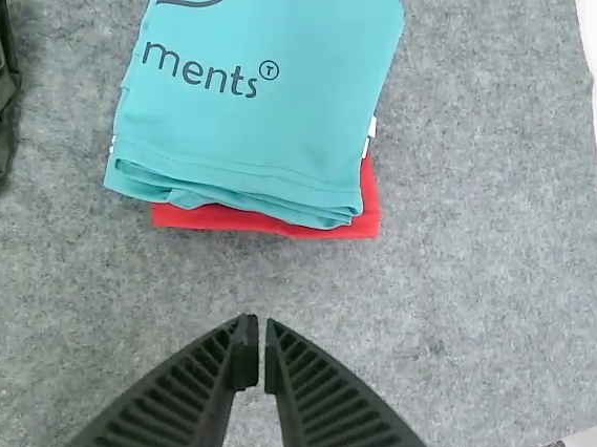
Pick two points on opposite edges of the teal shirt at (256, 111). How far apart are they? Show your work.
Physical size ≈ 14.8 cm
Edges: (119, 102), (375, 120)
Apparent size = √((375 − 119)² + (120 − 102)²) = 257 px
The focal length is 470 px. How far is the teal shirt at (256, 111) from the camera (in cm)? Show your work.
Depth = focal length × physical size / apparent size = 470 × 14.8 / 257 = 27.1 cm
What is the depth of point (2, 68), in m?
0.262
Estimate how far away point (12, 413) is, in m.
0.264
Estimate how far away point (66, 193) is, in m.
0.276
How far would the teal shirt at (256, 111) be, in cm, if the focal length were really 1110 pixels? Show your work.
Depth = focal length × physical size / apparent size = 1110 × 14.8 / 257 = 63.9 cm
